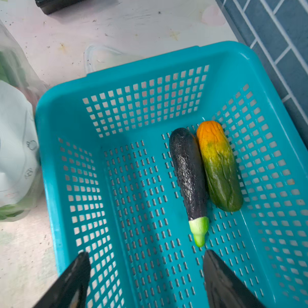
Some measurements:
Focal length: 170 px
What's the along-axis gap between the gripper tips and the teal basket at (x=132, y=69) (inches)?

6.5

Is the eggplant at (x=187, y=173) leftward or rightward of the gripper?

right

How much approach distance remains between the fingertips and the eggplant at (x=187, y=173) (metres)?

0.146

